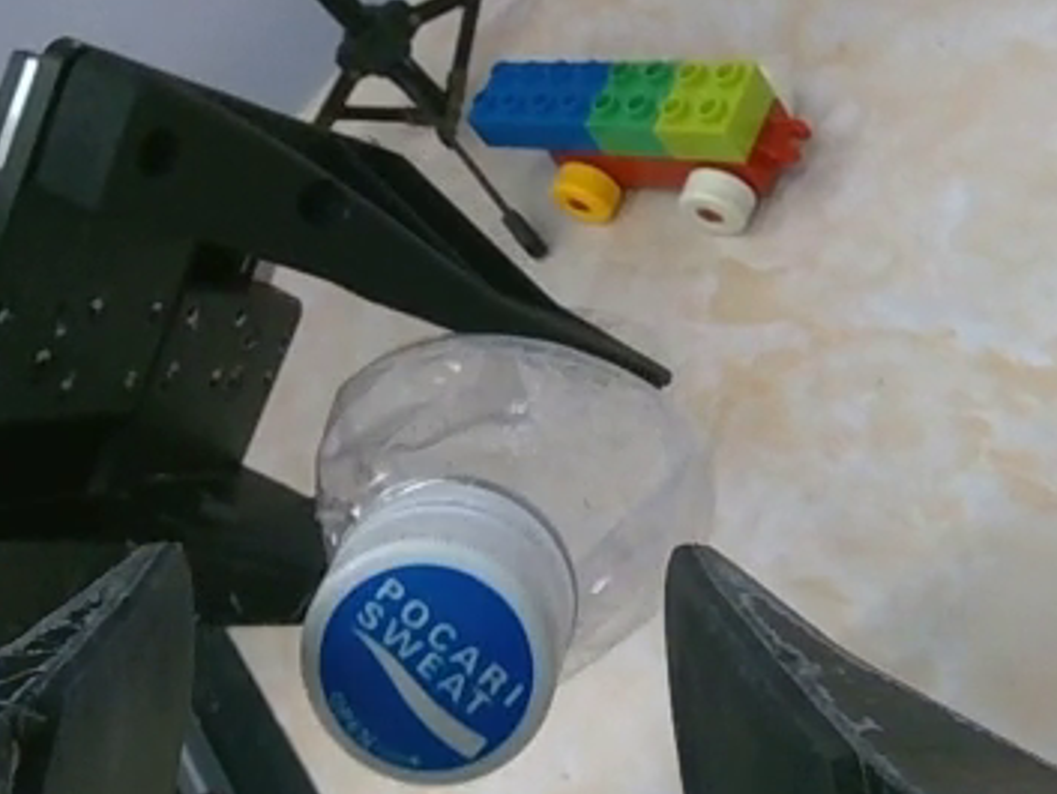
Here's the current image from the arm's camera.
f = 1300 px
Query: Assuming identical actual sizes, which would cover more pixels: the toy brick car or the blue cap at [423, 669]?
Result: The blue cap.
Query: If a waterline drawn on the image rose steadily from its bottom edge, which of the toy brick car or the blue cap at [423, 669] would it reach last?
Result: The toy brick car.
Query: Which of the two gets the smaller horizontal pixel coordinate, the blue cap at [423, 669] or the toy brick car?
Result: The blue cap.
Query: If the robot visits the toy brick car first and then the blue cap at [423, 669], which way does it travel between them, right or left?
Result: Left.
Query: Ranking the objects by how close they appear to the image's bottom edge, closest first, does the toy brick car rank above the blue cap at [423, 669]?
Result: No.
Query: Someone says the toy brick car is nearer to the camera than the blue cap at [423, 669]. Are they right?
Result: No.
